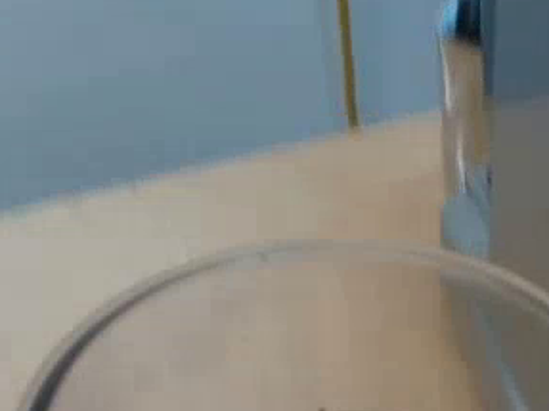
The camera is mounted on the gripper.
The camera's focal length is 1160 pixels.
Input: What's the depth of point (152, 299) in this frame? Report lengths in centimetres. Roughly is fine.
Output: 11 centimetres
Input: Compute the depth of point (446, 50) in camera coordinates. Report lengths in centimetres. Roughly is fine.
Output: 50 centimetres
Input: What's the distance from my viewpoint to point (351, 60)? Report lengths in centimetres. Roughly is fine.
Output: 103 centimetres
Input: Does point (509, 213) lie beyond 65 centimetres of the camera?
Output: no
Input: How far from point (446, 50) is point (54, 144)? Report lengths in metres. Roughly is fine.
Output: 0.58 metres
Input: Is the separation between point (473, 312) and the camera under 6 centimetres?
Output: no
